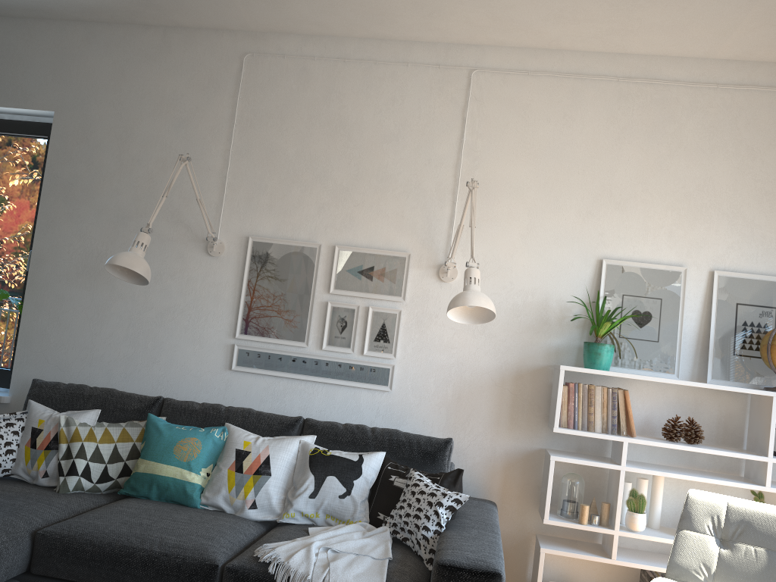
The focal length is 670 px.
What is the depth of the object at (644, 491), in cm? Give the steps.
Edges: (646, 478), (647, 510)
Physical size ≈ 14.7 cm
Size in the image = sqrt((647 - 646)^2 + (510 - 478)^2) = 32 px
Distance = focal length * physical size / size in the image = 670 * 14.7 / 32 = 307.8 cm
